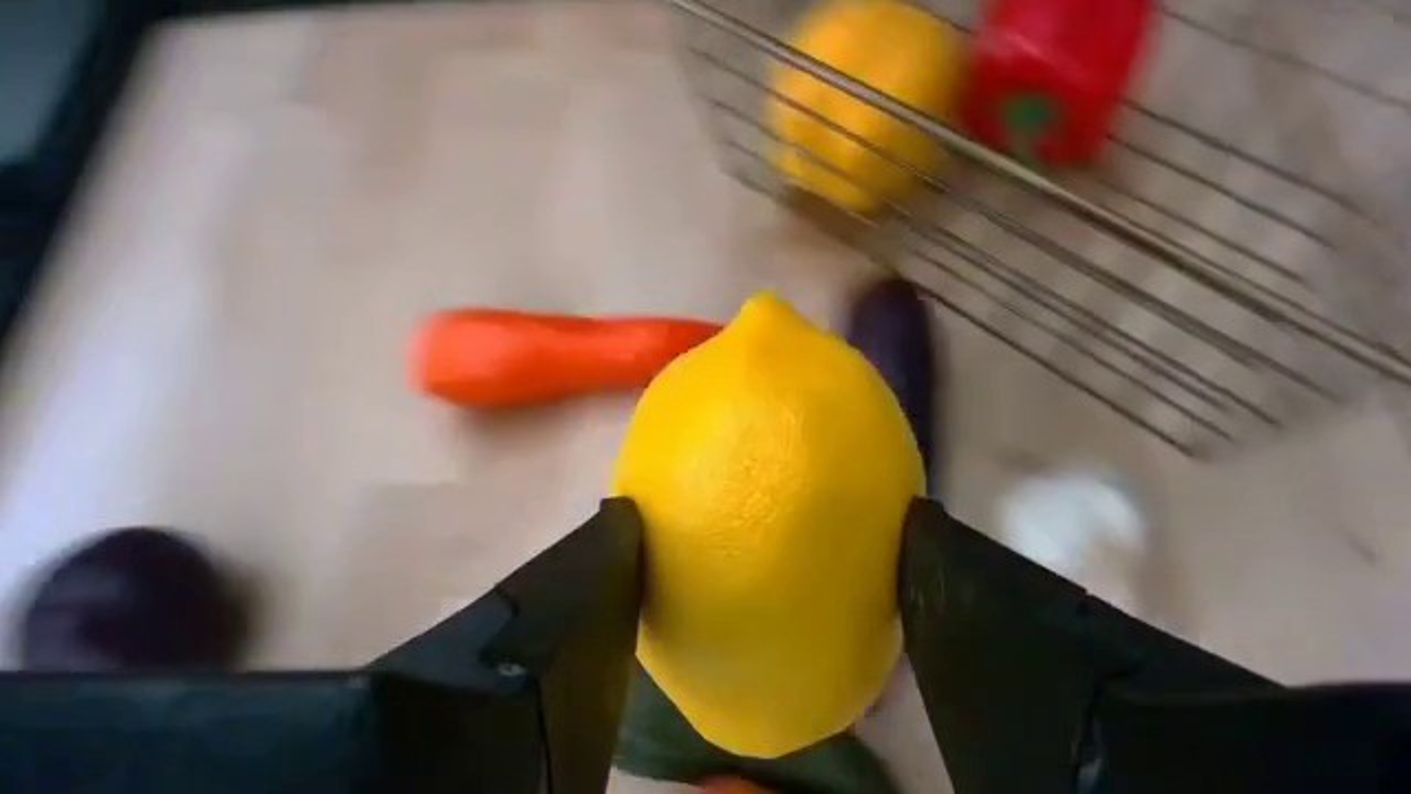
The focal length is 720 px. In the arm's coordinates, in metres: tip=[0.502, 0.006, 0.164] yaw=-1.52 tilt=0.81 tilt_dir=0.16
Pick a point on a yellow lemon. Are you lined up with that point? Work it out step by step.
Yellow lemon: at (770, 519)
Going straight down, the gripper lands at: (778, 528)
Offset right in the image: about -0.001 m
Offset up in the image: about -0.003 m
Image right, in the arm's axes = (cos(yaw), sin(yaw)) = (cos(-1.52), sin(-1.52)) = (0.051, -0.999)
Image up, in the arm's axes = (-sin(yaw), cos(yaw)) = (0.999, 0.051)
Move = offset right * image right + offset up * image up = -0.001 * (0.051, -0.999) + (-0.003) * (0.999, 0.051) = (-0.003, 0.001) m
Goal = tip + move = (0.502, 0.006) + (-0.003, 0.001) = (0.499, 0.007) m
Distance to move = sqrt((-0.003)^2 + 0.001^2) = 0.003 m
Lined up (within 0.02 m)? 0.003 < 0.02, so yes
